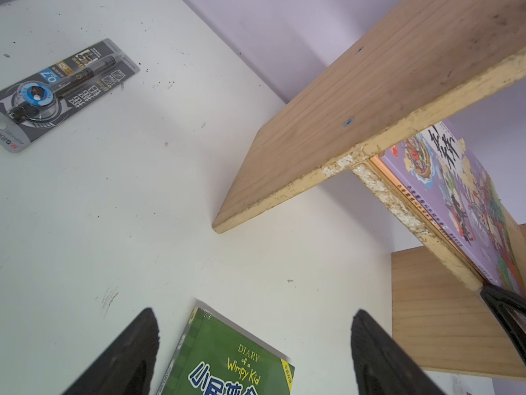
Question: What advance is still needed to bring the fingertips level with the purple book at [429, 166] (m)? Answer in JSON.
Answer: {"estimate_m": 0.152}

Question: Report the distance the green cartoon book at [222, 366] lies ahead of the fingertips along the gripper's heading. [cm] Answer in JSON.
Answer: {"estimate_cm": 9.9}

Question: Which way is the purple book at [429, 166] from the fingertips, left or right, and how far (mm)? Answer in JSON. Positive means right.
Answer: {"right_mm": 159}

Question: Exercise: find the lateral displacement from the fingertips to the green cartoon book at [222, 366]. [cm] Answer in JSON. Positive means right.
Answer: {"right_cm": -3.4}

